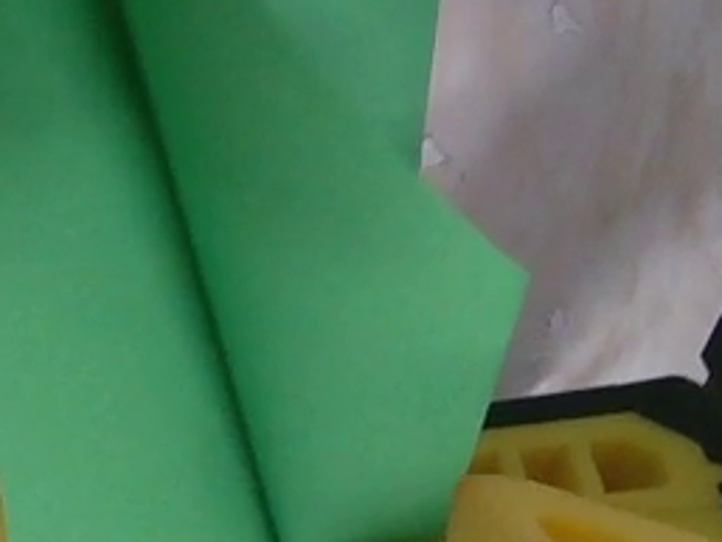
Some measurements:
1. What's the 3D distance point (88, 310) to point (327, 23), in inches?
2.2 in
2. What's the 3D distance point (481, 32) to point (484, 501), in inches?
5.0 in
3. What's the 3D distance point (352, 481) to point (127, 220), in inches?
2.1 in
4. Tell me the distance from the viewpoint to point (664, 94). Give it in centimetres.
29.0 cm
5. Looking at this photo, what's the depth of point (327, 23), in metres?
0.160 m
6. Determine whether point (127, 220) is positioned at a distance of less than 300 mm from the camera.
yes
